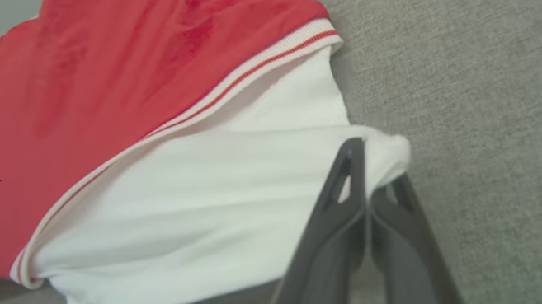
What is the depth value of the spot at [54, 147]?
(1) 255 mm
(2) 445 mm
1
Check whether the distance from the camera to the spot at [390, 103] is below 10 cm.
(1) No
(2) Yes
1
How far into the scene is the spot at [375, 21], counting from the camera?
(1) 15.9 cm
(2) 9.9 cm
1
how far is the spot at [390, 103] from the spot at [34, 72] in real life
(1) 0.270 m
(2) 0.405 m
1
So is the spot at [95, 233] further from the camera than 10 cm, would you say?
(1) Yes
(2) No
1
